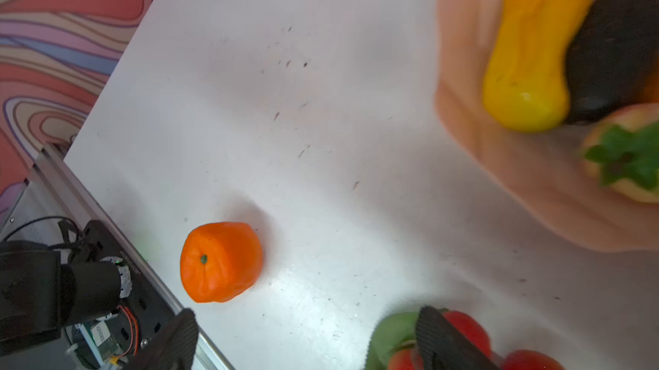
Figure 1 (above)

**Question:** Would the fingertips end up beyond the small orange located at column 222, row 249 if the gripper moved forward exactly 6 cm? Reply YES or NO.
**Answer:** NO

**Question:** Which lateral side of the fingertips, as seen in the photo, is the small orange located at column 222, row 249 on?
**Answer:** Left

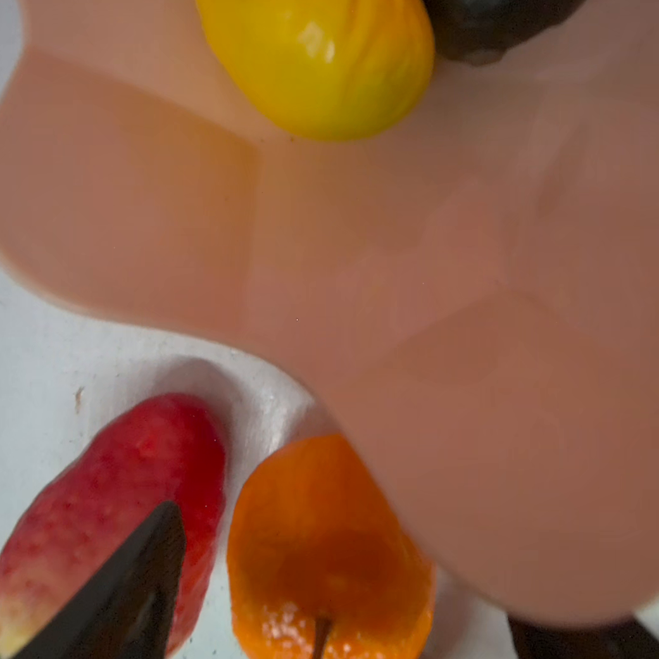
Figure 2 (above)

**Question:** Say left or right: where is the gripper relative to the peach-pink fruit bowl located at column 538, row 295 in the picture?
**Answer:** Left

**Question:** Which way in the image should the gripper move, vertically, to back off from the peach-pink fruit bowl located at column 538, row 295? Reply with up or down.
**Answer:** Down

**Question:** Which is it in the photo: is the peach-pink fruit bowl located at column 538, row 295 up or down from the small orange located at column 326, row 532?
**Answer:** Up

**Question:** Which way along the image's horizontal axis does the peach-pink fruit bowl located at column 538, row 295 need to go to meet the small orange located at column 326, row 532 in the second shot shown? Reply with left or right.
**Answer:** Left

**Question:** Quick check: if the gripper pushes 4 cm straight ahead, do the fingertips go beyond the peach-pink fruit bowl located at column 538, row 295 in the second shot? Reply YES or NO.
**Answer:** YES

